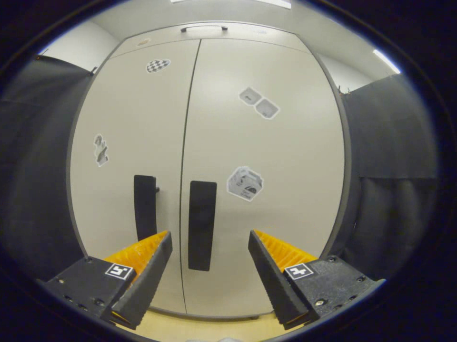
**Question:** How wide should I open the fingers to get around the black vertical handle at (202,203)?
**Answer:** Around 3.0 centimetres, I'd say.

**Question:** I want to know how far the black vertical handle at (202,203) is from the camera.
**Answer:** Approximately 17.1 centimetres.

